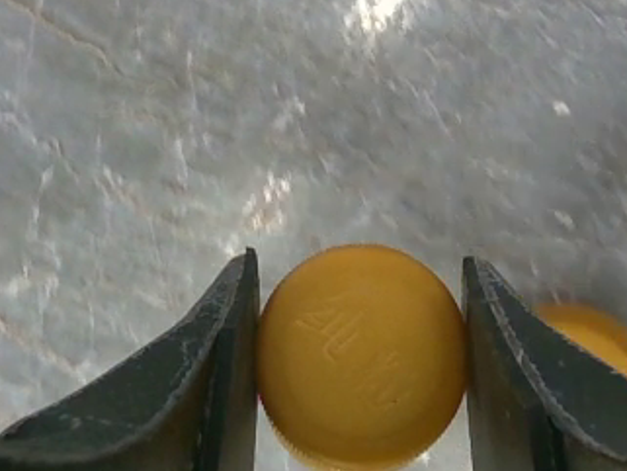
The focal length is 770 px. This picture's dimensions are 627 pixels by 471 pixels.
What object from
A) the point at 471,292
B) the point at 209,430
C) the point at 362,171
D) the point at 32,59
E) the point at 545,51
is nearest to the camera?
the point at 209,430

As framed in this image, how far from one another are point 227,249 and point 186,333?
10.1 cm

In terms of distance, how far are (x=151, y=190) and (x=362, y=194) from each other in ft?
0.198

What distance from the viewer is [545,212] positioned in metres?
0.178

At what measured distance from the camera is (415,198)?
188 mm

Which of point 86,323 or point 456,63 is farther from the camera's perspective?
point 86,323

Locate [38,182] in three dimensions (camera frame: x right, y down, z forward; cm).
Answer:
(-7.9, -1.6, 22.6)

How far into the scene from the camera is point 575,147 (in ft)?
0.564

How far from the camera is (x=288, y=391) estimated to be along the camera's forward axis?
0.130 metres

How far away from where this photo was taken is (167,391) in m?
0.089

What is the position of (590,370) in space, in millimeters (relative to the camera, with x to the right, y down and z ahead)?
(34, 16, 91)

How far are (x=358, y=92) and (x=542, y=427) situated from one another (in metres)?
0.125

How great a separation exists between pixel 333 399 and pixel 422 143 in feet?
0.254

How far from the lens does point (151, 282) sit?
0.220 metres

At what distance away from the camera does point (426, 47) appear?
178 millimetres

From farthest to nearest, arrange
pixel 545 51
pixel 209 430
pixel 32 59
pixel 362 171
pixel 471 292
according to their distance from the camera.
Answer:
pixel 32 59, pixel 362 171, pixel 545 51, pixel 471 292, pixel 209 430

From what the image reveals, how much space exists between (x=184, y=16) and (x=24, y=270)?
3.63 inches

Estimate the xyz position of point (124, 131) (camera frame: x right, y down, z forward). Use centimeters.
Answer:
(-5.1, -2.9, 21.2)

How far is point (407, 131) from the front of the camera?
18.5 cm

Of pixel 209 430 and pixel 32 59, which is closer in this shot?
pixel 209 430

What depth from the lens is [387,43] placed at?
7.14 inches

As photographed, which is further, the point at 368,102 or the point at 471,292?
the point at 368,102

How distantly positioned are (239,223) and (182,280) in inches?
0.97
